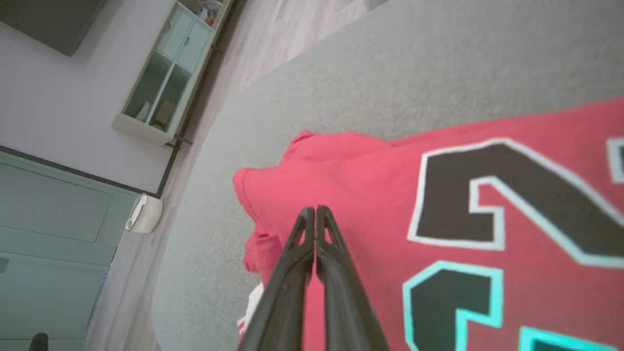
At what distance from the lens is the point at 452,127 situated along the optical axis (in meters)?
0.119

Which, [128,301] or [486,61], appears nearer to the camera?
[486,61]

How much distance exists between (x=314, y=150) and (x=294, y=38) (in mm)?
1304

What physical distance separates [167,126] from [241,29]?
40.15 inches

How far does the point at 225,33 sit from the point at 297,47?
5.478 ft

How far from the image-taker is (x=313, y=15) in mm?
1166

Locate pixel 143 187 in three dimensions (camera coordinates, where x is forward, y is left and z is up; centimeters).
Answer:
(189.3, 134.3, 5.8)

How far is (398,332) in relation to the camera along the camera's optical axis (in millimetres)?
87

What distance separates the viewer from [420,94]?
149 millimetres

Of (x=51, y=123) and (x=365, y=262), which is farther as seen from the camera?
(x=51, y=123)

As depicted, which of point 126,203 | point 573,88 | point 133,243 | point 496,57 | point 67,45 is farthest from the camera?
point 126,203

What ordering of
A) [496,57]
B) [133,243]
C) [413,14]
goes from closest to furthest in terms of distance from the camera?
[496,57]
[413,14]
[133,243]

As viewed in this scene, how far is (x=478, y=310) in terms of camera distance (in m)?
0.067

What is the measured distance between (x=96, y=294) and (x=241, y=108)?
287.5cm

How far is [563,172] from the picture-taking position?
68 millimetres

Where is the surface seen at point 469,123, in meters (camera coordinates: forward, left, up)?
(0.114, -0.075, 0.034)

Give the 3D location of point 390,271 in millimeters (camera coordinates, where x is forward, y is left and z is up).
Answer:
(90, -29, -29)

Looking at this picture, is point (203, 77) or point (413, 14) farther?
point (203, 77)

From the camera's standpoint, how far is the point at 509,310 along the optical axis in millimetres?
63

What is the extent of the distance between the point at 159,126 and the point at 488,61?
2154 millimetres

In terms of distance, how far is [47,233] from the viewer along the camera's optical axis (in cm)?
181.0

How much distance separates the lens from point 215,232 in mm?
298

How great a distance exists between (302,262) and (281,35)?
5.201ft
